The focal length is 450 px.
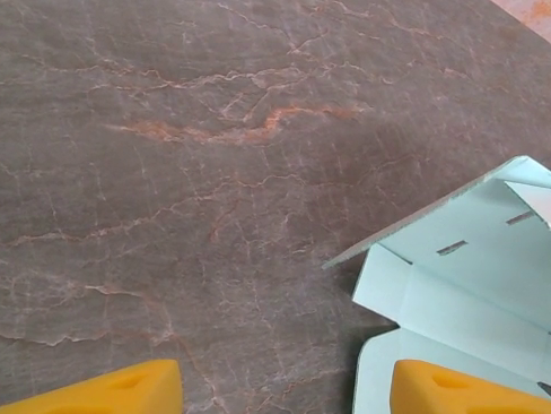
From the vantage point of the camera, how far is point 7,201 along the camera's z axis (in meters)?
0.18

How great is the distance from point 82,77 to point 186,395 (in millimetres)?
158

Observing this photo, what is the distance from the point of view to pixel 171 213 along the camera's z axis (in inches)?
8.61

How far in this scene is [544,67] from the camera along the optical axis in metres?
0.54

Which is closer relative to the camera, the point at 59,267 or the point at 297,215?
the point at 59,267

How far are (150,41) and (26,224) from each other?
4.81 inches

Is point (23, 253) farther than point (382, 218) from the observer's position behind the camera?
No

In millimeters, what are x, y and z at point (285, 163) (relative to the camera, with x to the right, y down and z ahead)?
(6, -26, 267)

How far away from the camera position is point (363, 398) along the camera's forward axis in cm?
22.9

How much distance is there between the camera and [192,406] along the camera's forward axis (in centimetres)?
19.2

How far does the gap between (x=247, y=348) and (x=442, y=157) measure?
230 millimetres

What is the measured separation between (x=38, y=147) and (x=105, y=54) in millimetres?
64

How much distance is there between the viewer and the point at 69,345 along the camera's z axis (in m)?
0.18

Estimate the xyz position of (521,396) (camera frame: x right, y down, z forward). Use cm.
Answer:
(4.0, 3.1, 7.1)

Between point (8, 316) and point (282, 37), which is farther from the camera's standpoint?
point (282, 37)

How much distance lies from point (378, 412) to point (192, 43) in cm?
23.2

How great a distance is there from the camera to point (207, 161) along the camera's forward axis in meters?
0.24

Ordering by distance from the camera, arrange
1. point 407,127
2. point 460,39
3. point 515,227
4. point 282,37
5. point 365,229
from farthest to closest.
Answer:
point 460,39 > point 407,127 > point 282,37 > point 365,229 > point 515,227

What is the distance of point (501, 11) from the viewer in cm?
52.3

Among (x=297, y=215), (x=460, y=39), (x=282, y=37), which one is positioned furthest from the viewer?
(x=460, y=39)

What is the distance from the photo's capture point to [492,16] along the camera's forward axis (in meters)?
0.51

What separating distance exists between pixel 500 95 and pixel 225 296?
1.232ft

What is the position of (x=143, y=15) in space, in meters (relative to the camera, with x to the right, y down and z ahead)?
(-0.074, -0.107, 0.251)
